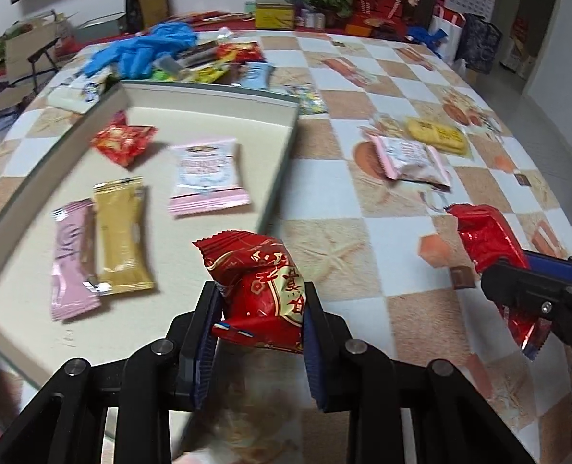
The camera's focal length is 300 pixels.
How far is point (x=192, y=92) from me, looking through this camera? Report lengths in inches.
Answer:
10.5 in
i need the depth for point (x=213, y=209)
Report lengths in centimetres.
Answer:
20.1 cm
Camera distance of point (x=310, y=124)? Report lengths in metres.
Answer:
0.287 m
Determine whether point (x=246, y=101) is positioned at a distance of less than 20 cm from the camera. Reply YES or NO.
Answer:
NO
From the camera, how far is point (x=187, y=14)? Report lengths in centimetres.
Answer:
117.2 cm
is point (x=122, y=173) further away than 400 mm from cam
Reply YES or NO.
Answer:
NO
